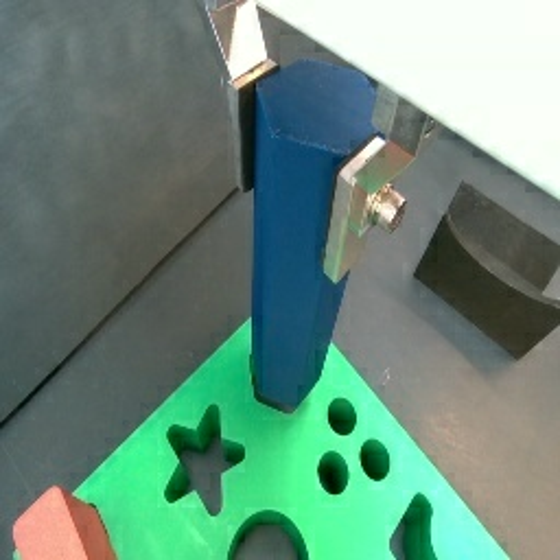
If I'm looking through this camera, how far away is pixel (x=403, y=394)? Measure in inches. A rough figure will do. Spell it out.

twelve inches

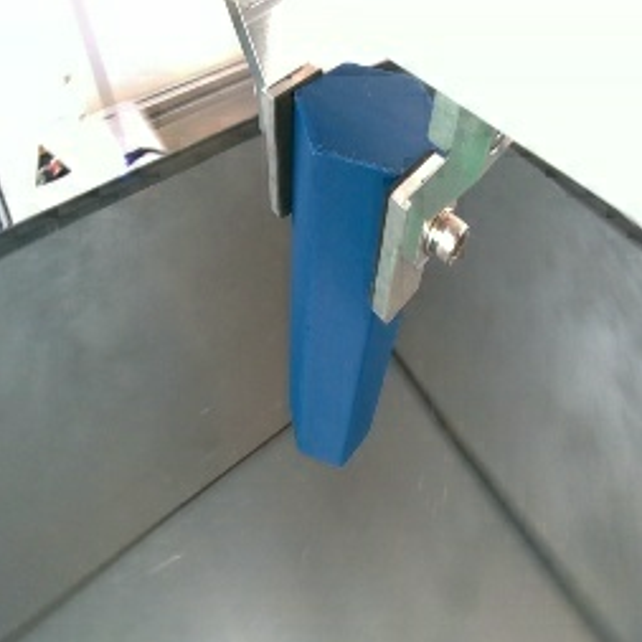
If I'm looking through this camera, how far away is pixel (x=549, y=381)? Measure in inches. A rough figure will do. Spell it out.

fourteen inches

